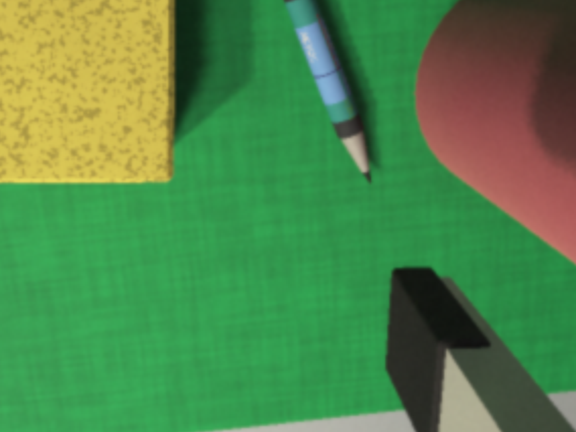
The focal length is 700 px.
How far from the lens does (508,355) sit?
0.117 meters

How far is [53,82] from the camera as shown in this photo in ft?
0.674

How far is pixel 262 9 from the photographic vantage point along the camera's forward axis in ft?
0.803

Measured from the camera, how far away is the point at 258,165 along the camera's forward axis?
0.266 m

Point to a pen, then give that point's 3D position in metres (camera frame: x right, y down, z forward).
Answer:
(309,25), at (0.007, -0.066, 0.240)

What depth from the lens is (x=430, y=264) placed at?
0.294 metres

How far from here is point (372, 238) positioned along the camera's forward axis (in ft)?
0.935

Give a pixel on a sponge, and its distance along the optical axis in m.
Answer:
(67, 13), 0.199 m
